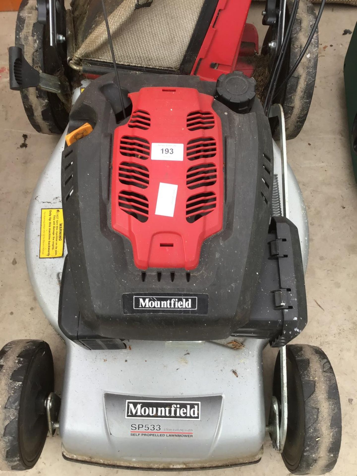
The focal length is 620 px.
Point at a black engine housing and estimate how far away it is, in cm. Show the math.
Pixel: (114, 250)
Edges: (150, 338), (177, 77)
Apparent size = √((177 - 150)² + (338 - 77)²) = 262 px
Actual size ≈ 34.8 cm
Depth = focal length · actual size / apparent size = 620 · 34.8 / 262 = 82.4 cm
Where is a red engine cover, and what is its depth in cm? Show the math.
Pixel: (168, 176)
Edges: (164, 267), (172, 89)
Apparent size = √((172 - 164)² + (267 - 89)²) = 178 px
Actual size ≈ 24.1 cm
Depth = focal length · actual size / apparent size = 620 · 24.1 / 178 = 83.9 cm
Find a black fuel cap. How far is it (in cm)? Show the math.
Pixel: (236, 91)
Edges: (220, 75), (251, 107)
Apparent size = √((251 - 220)² + (107 - 75)²) = 45 px
Actual size ≈ 6.4 cm
Depth = focal length · actual size / apparent size = 620 · 6.4 / 45 = 88.2 cm
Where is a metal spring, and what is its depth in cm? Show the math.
Pixel: (275, 198)
Edges: (275, 173), (275, 216)
Apparent size = 216 - 173 = 43 px
Actual size ≈ 6.8 cm
Depth = focal length · actual size / apparent size = 620 · 6.8 / 43 = 98.0 cm
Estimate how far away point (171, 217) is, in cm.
82.0
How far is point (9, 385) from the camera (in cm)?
96.1
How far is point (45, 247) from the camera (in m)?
1.075
